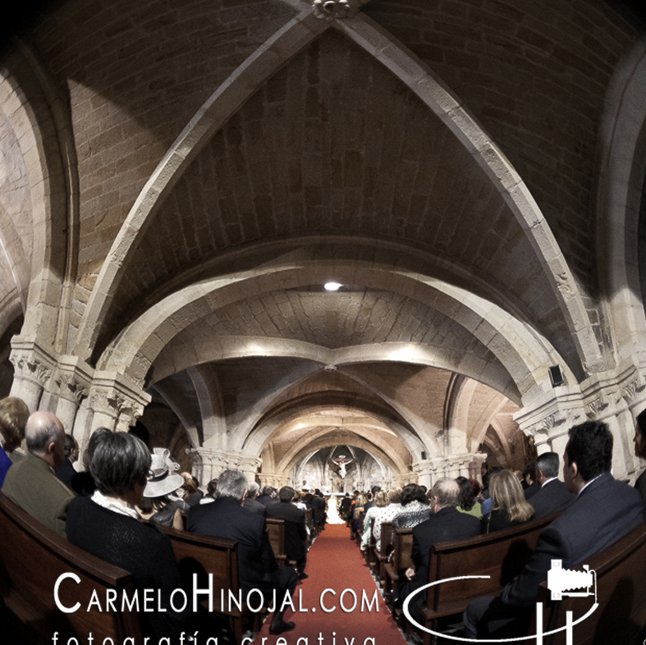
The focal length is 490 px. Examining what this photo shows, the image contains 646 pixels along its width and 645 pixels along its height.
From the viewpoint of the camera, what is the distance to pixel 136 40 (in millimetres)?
4037

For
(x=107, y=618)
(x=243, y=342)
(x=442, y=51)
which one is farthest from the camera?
(x=243, y=342)

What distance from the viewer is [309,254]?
6.06m

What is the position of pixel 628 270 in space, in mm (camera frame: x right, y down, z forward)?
(1702, -291, 2709)

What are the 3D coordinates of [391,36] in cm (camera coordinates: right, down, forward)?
(59, -249, 421)

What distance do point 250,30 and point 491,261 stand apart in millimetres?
3366

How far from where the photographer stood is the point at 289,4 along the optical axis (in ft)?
13.1

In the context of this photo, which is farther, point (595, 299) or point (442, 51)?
point (442, 51)

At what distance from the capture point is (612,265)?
2948 millimetres

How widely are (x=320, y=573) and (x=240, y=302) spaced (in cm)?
505

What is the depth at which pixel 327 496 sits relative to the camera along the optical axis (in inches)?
986

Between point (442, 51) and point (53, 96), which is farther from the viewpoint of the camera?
point (442, 51)

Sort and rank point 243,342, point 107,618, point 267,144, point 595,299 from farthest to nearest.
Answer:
point 243,342 > point 267,144 > point 595,299 > point 107,618

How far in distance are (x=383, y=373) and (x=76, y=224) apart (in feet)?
25.2

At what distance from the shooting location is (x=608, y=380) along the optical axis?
100 inches

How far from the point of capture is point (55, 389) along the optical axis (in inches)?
129

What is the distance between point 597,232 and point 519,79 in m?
1.72

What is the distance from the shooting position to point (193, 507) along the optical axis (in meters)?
3.01

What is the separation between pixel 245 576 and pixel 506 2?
441 centimetres

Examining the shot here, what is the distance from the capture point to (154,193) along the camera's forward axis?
4901 millimetres

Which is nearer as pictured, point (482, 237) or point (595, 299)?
point (595, 299)

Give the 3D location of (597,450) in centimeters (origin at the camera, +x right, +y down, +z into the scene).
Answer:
(88, 41, 158)

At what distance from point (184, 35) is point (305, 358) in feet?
20.3
